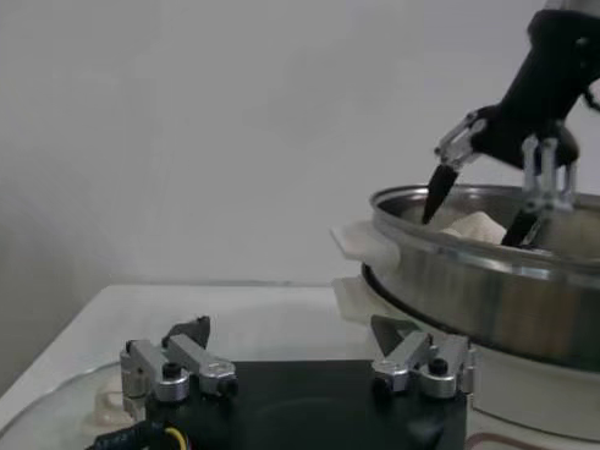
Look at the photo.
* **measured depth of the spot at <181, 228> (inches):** 27.4
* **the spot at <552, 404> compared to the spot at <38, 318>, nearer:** spot at <552, 404>
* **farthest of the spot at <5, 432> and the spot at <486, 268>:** spot at <5, 432>
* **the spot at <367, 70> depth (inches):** 25.6
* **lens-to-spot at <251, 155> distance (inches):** 26.5
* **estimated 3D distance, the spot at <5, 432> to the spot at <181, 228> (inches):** 15.5
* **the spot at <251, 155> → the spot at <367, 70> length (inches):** 9.1
